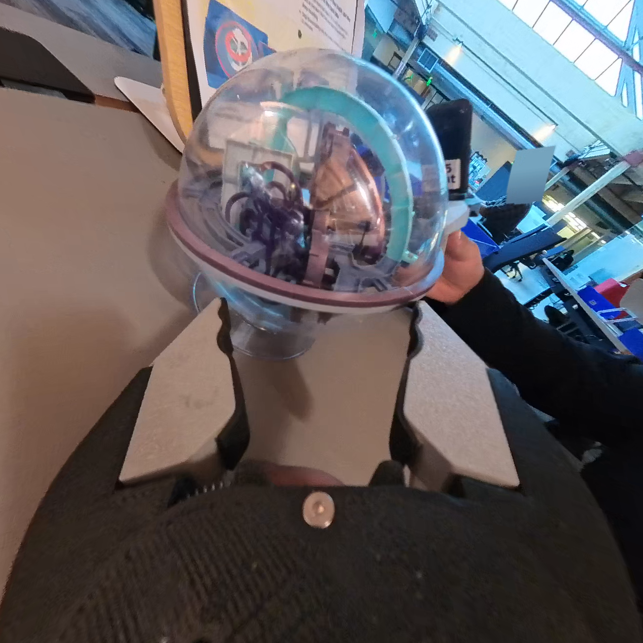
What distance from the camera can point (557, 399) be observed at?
38.6 centimetres

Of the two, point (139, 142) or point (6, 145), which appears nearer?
point (6, 145)

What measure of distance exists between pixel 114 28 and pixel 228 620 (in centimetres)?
374.8

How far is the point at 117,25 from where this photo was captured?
2314mm

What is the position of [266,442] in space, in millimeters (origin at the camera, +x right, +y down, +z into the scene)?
(-34, 74, 165)

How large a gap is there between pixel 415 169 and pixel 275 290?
93mm

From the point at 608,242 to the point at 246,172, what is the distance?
7.165 m

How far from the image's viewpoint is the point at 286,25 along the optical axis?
281 millimetres

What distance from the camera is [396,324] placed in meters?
0.344

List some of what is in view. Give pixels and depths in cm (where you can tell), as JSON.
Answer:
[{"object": "maze ball", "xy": [313, 181], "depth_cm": 12.2}, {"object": "poster", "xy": [215, 52], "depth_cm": 22.9}, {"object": "clear round stand", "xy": [268, 342]}, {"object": "grey table", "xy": [69, 226], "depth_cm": 18.2}]

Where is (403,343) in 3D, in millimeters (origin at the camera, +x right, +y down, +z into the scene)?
(98, 27, 323)

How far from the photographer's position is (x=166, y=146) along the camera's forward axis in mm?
305

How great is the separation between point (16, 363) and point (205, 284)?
0.113 meters

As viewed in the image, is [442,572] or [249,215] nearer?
[442,572]

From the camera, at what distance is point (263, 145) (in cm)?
12.1

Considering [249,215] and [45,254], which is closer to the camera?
[249,215]

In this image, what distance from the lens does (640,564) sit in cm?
26.6

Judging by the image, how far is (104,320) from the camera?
0.158 metres
